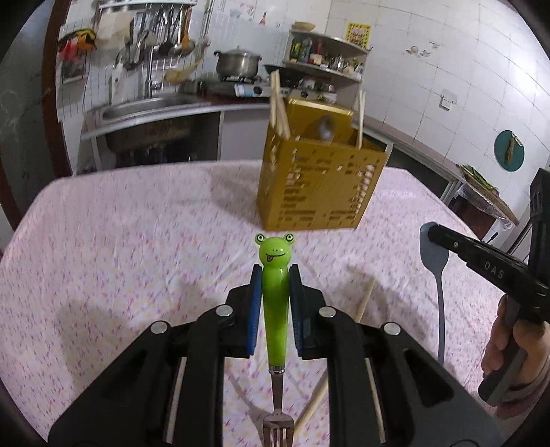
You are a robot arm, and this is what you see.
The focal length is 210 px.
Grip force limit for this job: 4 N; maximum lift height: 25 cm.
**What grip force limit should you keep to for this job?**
4 N

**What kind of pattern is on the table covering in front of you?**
It has small pinkish marks scattered over a pale background.

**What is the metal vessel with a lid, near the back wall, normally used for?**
It is normally used for cooking food, such as boiling soup or stew.

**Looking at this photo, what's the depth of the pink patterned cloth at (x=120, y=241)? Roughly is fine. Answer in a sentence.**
The pink patterned cloth at (x=120, y=241) lies at roughly 8 inches from the camera.

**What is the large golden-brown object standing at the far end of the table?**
It is a box-like wooden block holding some utensils.

